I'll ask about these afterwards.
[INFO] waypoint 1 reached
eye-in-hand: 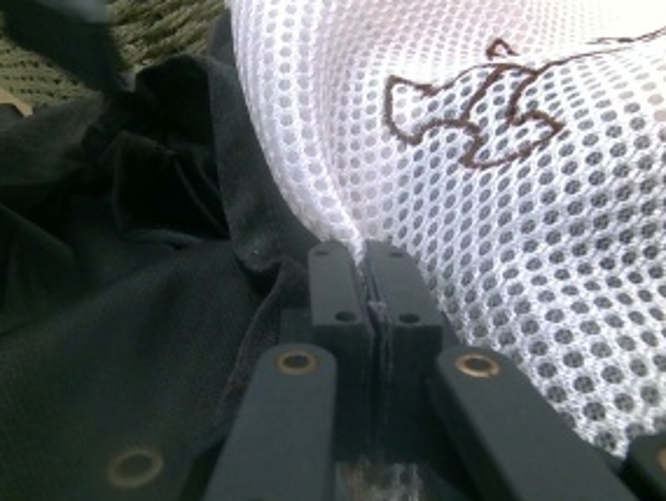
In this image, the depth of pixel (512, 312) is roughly 4.0 inches.
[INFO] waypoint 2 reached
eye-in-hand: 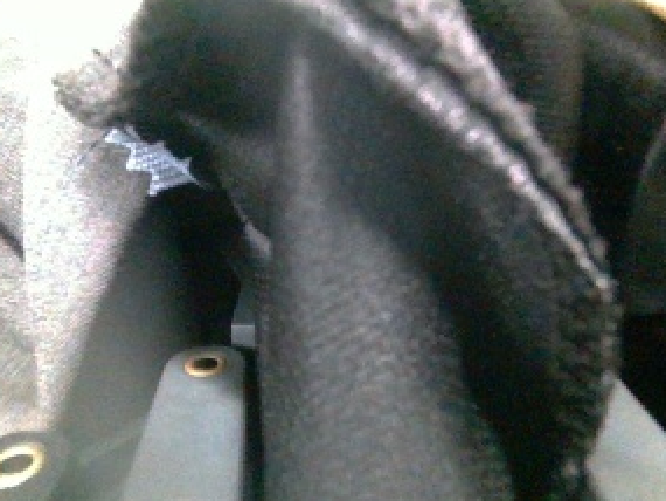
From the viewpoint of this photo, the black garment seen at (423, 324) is 2.5 inches away.
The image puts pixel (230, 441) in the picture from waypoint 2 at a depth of 2.4 inches.
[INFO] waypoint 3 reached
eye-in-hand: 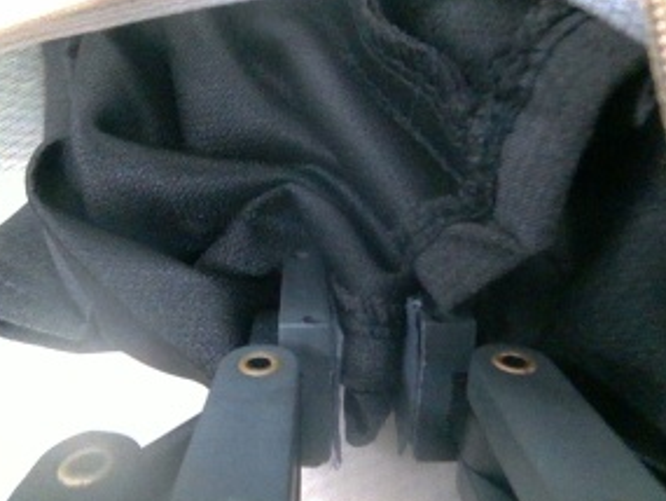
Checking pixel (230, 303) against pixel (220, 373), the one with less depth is pixel (220, 373).
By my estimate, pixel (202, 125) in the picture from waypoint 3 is 4.0 inches from the camera.
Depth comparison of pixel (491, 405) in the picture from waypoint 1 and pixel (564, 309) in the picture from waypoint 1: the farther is pixel (564, 309) in the picture from waypoint 1.
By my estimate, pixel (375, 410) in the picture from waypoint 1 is 3.3 inches from the camera.
